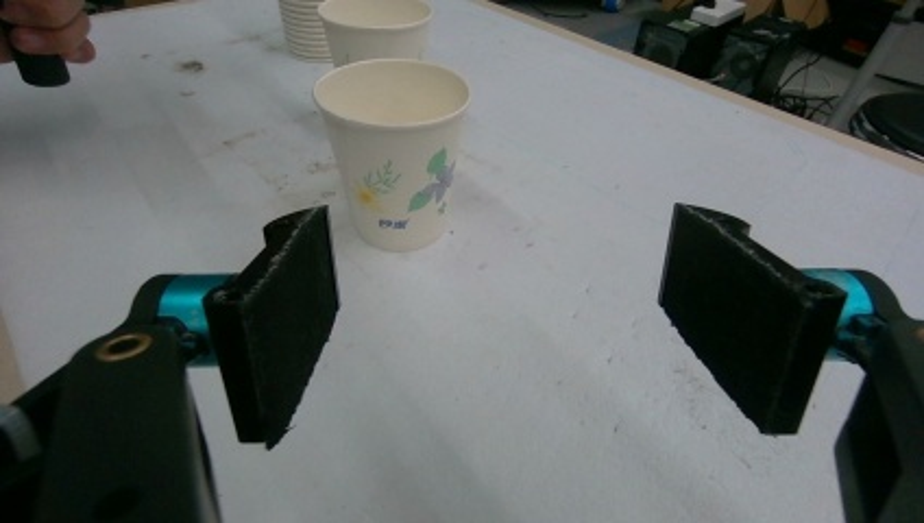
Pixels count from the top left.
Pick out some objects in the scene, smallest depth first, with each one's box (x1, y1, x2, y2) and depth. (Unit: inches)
- white paper cup: [314, 59, 469, 251], 7.8 in
- white paper cup: [318, 0, 431, 68], 11.1 in

